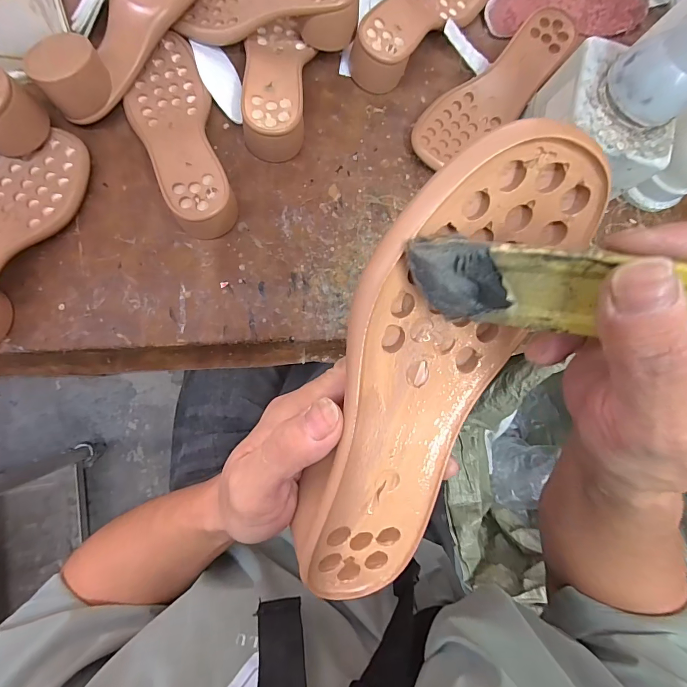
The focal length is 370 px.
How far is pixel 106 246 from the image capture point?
374 millimetres

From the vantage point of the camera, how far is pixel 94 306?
36.9 centimetres

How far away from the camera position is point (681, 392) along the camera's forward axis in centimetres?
11.8

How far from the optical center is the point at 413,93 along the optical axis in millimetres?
439

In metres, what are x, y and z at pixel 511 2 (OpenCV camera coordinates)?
(0.210, -0.428, 0.457)

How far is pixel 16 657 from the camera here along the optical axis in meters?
0.229

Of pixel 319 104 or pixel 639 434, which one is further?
pixel 319 104

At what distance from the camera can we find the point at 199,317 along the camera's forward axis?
38.2 centimetres

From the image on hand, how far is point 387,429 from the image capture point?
0.177 m

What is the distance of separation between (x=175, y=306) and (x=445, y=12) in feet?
1.553

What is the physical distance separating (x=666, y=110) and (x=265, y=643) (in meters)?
0.506

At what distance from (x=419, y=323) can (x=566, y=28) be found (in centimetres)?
48.2

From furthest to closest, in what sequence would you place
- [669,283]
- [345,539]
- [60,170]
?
[60,170], [345,539], [669,283]

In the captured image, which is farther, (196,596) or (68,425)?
(68,425)

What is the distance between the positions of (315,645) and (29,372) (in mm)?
434

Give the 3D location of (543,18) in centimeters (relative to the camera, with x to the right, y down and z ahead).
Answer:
(22.8, -37.2, 41.8)

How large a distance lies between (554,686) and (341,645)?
0.396 ft

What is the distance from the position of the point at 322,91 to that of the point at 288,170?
0.353 ft

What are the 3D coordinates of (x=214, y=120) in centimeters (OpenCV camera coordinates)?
(-14.3, -24.6, 39.7)

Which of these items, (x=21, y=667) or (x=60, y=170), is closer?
(x=21, y=667)

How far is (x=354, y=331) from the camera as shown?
0.161m

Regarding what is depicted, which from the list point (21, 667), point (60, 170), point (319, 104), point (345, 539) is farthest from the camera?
point (319, 104)

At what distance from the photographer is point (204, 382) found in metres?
0.498
